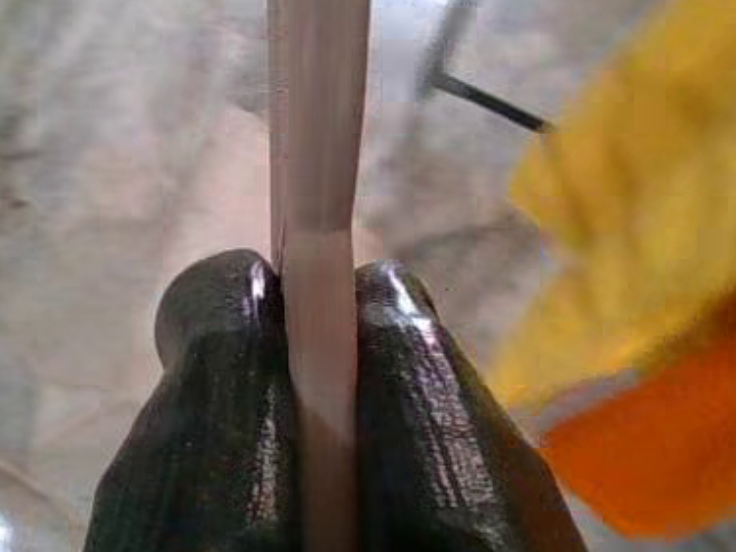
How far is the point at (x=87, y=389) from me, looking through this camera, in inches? 29.4 in
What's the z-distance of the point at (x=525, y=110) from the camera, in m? 1.029 m
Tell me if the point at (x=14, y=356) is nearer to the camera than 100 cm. Yes
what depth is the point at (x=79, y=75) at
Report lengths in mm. 929 mm
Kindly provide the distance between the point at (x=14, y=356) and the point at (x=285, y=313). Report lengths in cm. 75.7 cm
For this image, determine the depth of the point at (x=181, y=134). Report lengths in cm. 92.0 cm
